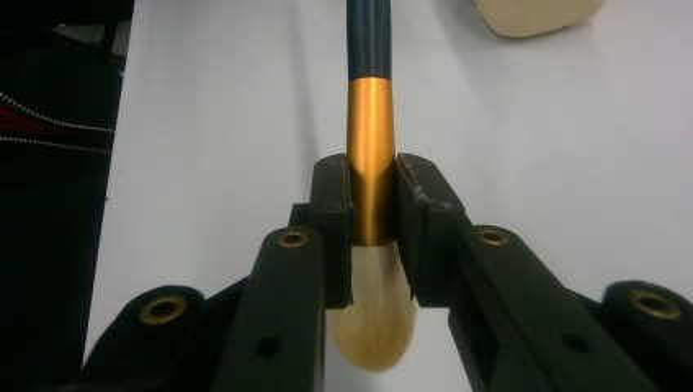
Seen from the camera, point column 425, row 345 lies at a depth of 0.170 meters.
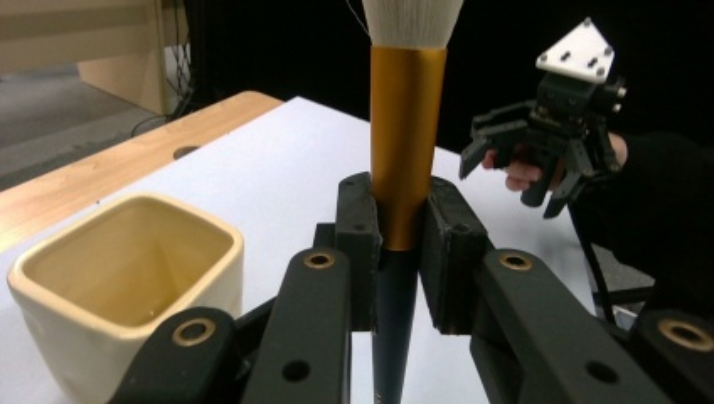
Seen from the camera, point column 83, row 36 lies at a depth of 1.446 meters.
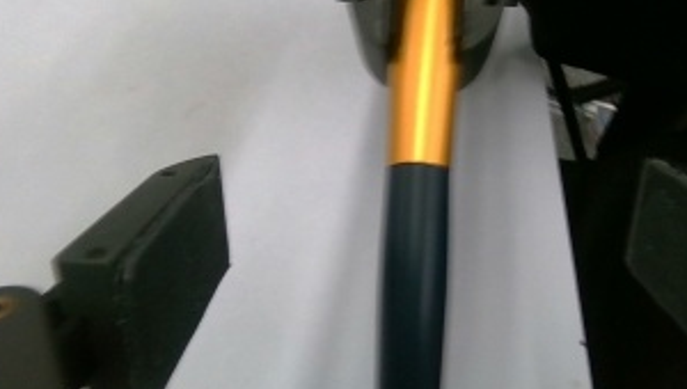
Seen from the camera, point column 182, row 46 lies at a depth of 0.283 meters.
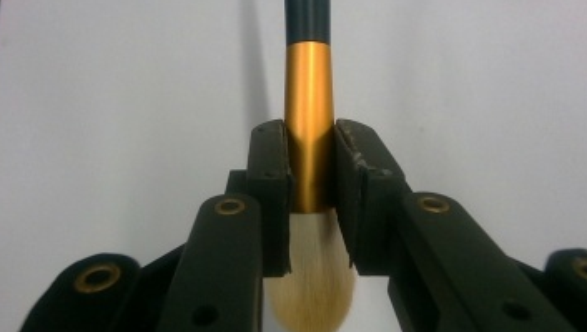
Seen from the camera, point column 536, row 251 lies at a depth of 0.162 meters.
